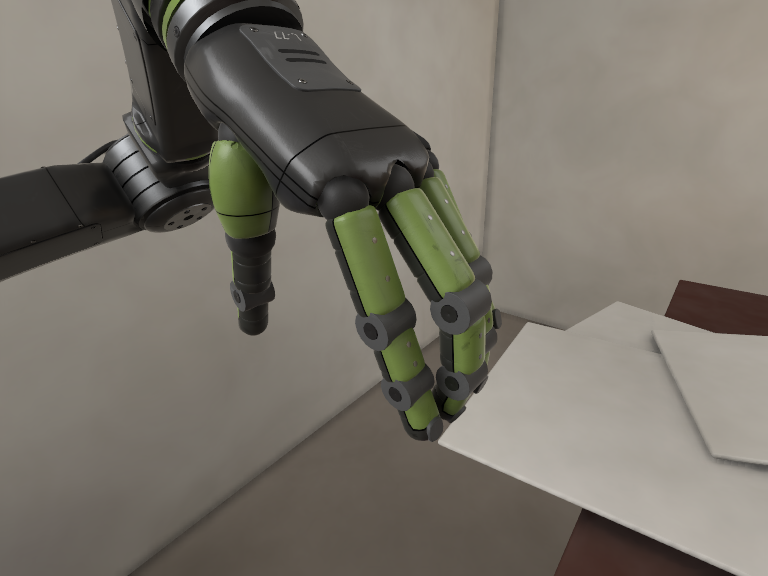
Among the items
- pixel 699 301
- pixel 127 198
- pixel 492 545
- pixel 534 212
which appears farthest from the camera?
pixel 534 212

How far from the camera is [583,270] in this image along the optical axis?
2037 mm

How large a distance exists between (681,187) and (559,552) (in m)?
1.44

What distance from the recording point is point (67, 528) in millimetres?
963

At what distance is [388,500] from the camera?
1.29m

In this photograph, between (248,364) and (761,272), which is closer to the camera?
(248,364)

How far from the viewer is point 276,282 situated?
1.27 metres

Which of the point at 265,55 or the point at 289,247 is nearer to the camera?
the point at 265,55

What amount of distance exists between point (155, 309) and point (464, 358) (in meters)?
1.03

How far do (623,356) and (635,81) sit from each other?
159.5cm

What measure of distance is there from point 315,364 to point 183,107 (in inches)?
49.81

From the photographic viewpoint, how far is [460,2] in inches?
65.14

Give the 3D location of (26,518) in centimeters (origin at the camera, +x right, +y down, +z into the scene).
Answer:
(-76.2, 49.2, 89.3)

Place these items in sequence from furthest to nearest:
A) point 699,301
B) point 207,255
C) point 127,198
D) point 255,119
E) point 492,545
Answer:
point 492,545 → point 207,255 → point 699,301 → point 127,198 → point 255,119

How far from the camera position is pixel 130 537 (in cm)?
109.1

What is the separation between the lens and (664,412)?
0.44 m

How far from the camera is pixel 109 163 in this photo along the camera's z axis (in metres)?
0.40

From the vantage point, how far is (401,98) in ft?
4.97

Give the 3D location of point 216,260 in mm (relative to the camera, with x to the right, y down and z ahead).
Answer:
(-438, -72, 1097)

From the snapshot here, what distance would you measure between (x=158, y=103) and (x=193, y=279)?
853 millimetres

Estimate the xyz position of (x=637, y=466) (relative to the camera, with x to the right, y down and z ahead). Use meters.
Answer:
(0.229, 0.161, 0.378)

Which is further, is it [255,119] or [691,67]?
[691,67]

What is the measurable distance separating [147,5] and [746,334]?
30.86 inches
